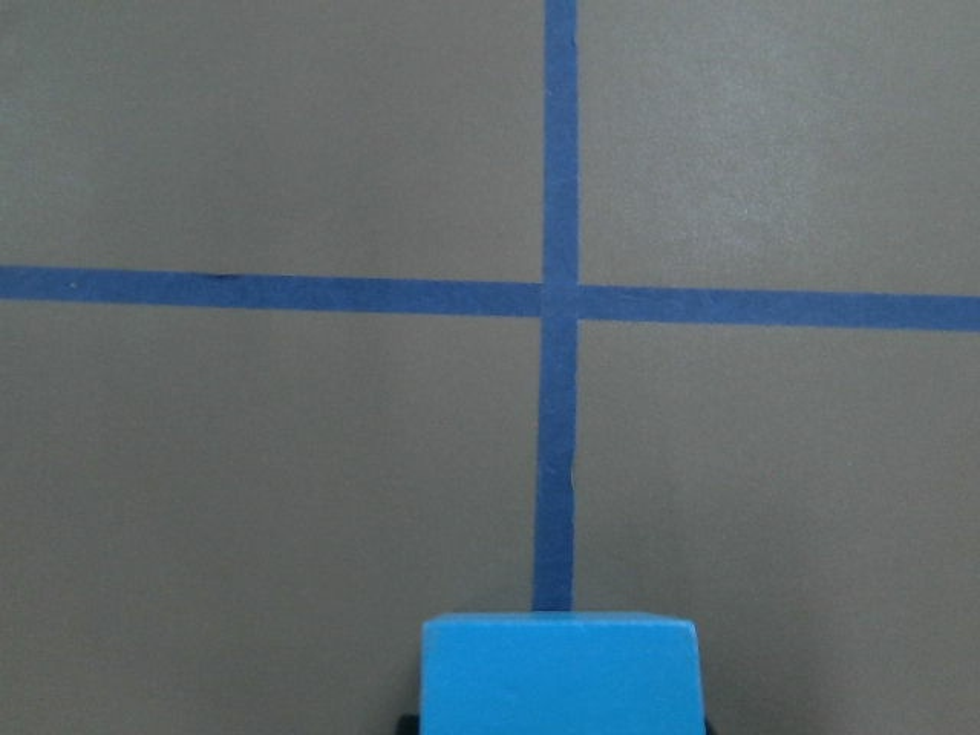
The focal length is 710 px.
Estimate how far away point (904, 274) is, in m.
0.194
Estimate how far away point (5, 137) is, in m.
0.213
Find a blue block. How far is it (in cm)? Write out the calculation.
Location: (536, 672)
Endpoints: (423, 673), (699, 673)
Size in pixels = 699 - 423 = 276 px
Real size ≈ 4.9 cm
Distance from the camera = focal length × real size / size in pixels = 710 × 4.9 / 276 = 12.6 cm
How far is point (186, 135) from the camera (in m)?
0.211
